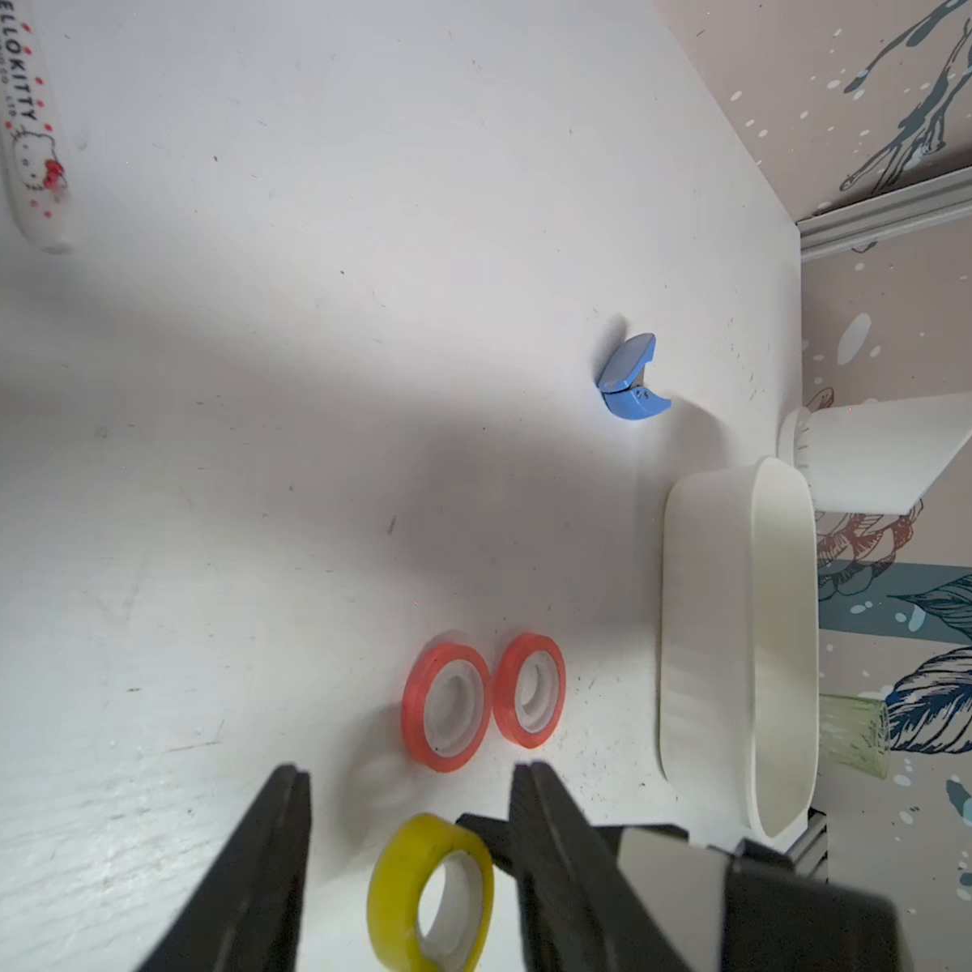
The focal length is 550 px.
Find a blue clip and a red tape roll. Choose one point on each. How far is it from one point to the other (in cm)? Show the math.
Blue clip: pixel (632, 402), depth ≈ 35.3 cm
Red tape roll: pixel (530, 676), depth ≈ 29.9 cm
Difference in the image plane ≈ 16.6 cm
Depth difference = 35.3 - 29.9 = 5.4 cm
Straight-line distance = √(difference in the image plane² + depth difference²) = √(16.6² + 5.4²) = 17.5 cm
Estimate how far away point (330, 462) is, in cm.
21.8
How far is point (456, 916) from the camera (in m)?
0.182
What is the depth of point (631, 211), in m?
0.405
